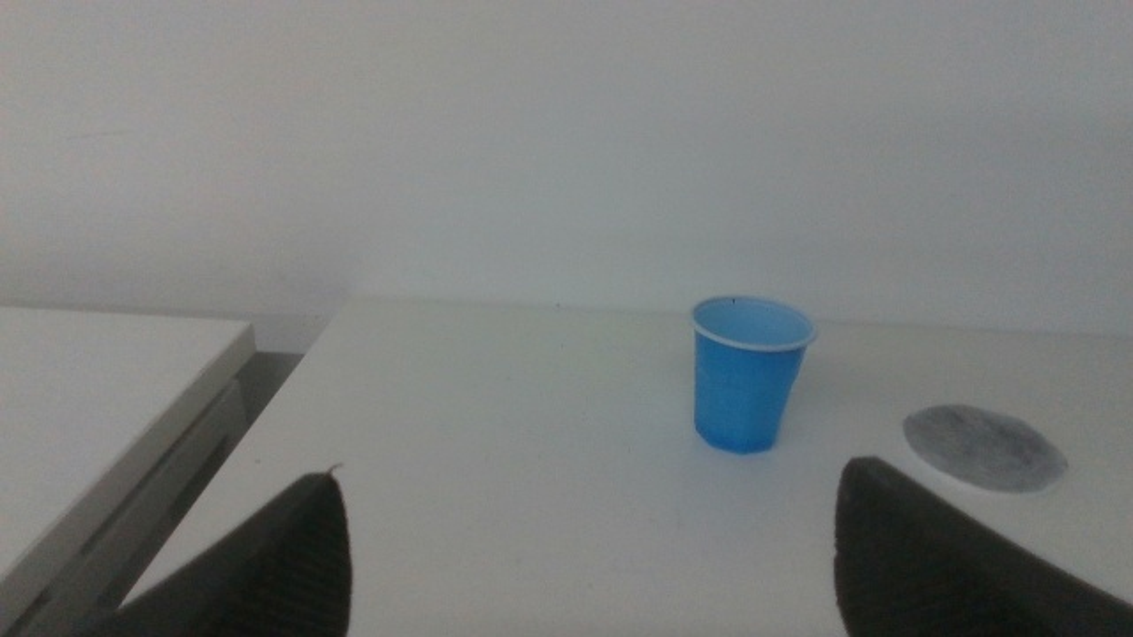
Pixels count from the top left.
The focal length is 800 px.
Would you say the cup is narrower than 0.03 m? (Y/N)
N.
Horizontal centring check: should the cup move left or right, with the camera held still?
left
